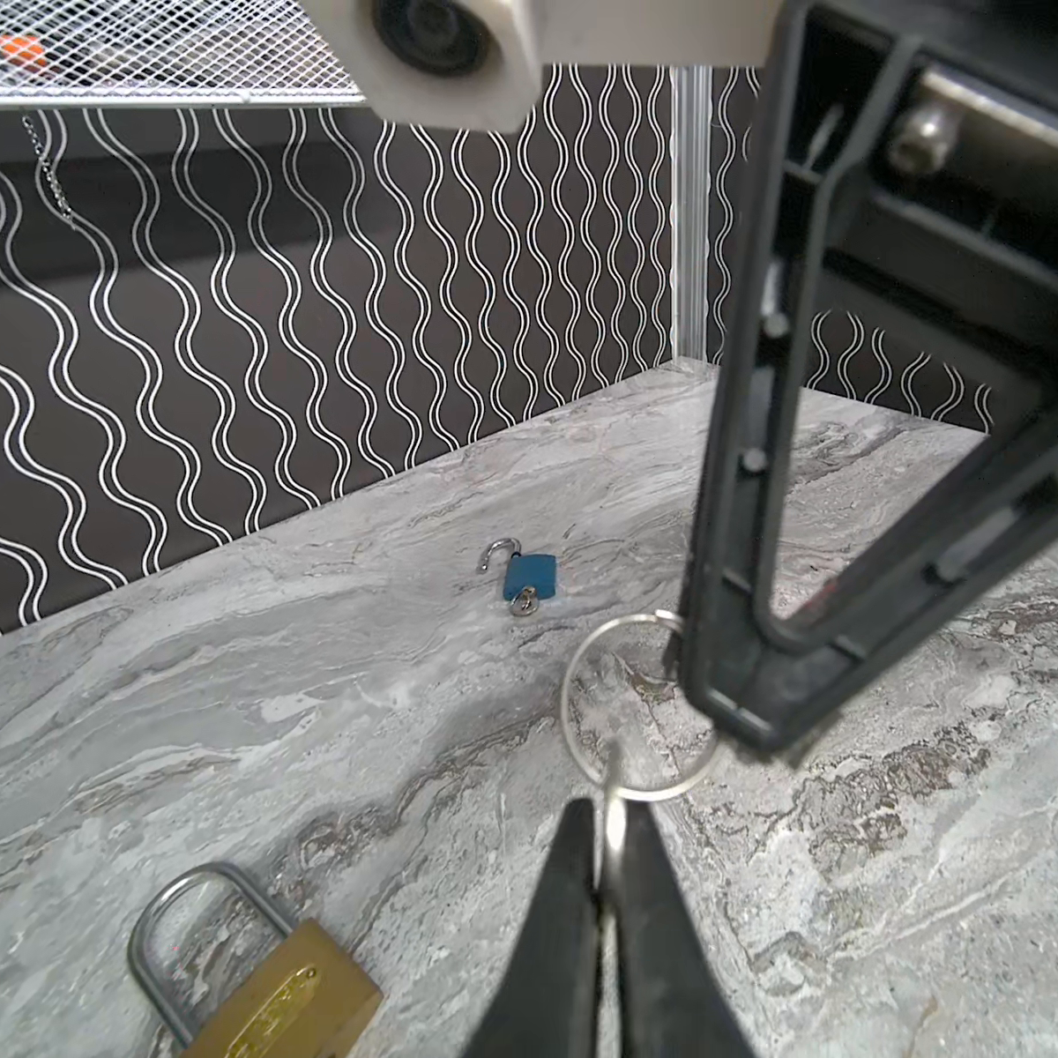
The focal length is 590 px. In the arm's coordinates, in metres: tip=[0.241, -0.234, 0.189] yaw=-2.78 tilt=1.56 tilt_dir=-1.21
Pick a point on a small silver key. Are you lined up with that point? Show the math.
Small silver key: pixel (614, 830)
Where the gripper would land if it went straight down: below the picture
Offset right in the picture: about 0.001 m
Offset up in the picture: about -0.006 m (measured in the arm's xy plane; from this camera angle, the point appears above the landing spot)
Picture right, in the arm's axes = (cos(yaw), sin(yaw)) = (cos(-2.78), sin(-2.78)) = (-0.935, -0.354)
Picture up, in the arm's axes = (-sin(yaw), cos(yaw)) = (0.354, -0.935)
Move = offset right * picture right + offset up * picture up = 0.001 * (-0.935, -0.354) + (-0.006) * (0.354, -0.935) = (-0.003, 0.005) m
Target = tip + move = (0.241, -0.234) + (-0.003, 0.005) = (0.238, -0.229) m
Length of the move = sqrt((-0.003)^2 + 0.005^2) = 0.006 m
Lined up (within 0.02 m)? 0.006 < 0.02, so yes
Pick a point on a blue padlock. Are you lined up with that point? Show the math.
Blue padlock: pixel (529, 578)
Where the gripper would land if it went straight down: below the picture
Offset right in the picture: about -0.063 m
Offset up in the picture: about 0.301 m
Picture right, in the arm's axes = (cos(yaw), sin(yaw)) = (cos(-2.78), sin(-2.78)) = (-0.935, -0.354)
Picture up, in the arm's axes = (-sin(yaw), cos(yaw)) = (0.354, -0.935)
Move = offset right * picture right + offset up * picture up = -0.063 * (-0.935, -0.354) + 0.301 * (0.354, -0.935) = (0.165, -0.259) m
Target = tip + move = (0.241, -0.234) + (0.165, -0.259) = (0.406, -0.493) m
Length of the move = sqrt(0.165^2 + (-0.259)^2) = 0.307 m
Lined up (within 0.02 m)? 0.307 >= 0.02, so no
